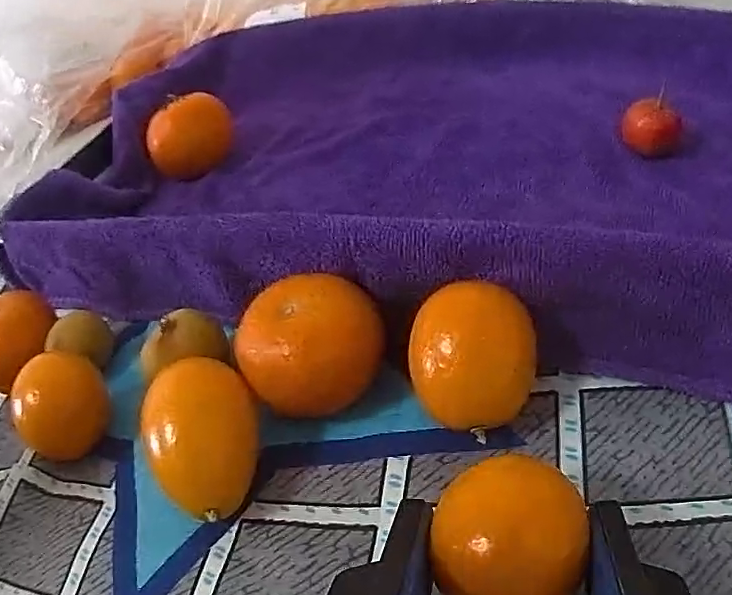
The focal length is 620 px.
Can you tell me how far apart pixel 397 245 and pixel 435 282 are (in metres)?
0.01

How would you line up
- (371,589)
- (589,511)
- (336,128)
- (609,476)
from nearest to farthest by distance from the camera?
1. (371,589)
2. (589,511)
3. (609,476)
4. (336,128)

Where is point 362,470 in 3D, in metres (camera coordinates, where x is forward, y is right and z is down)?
(0.149, -0.002, 0.042)

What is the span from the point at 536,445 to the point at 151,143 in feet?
0.73

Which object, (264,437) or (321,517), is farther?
(264,437)

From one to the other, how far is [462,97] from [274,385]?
0.607ft

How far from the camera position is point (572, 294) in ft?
0.46

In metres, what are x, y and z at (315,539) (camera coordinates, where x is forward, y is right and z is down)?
(0.137, -0.014, 0.056)

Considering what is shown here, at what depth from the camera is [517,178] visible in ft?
0.71

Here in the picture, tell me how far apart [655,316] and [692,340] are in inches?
0.43

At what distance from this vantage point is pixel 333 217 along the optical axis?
166 millimetres

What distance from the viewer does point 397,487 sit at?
14.3 centimetres

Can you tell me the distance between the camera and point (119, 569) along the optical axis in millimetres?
141

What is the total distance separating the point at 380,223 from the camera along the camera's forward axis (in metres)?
0.16

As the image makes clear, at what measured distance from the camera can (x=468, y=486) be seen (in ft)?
0.34

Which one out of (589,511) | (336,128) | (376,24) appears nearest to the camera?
(589,511)

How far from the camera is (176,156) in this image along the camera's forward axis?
27.0cm

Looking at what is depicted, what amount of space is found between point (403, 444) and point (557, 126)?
0.511 ft

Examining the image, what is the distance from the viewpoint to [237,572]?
0.14 metres

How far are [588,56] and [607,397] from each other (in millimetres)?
205

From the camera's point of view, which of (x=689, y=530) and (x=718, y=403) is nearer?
(x=689, y=530)

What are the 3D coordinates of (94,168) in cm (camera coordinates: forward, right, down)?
(27.8, -13.5, -6.4)

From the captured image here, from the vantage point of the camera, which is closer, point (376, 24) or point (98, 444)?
point (98, 444)
